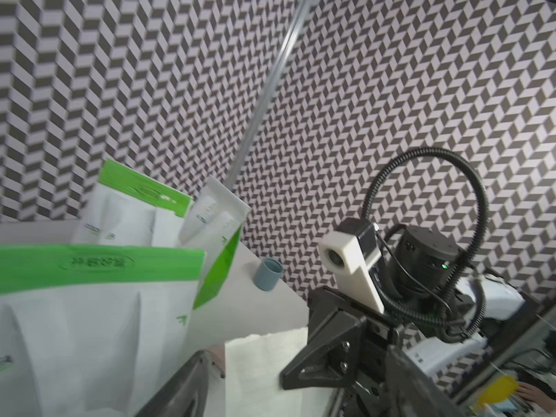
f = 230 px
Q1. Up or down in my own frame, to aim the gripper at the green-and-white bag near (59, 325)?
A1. down

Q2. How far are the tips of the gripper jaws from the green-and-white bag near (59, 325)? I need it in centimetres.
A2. 20.5 centimeters

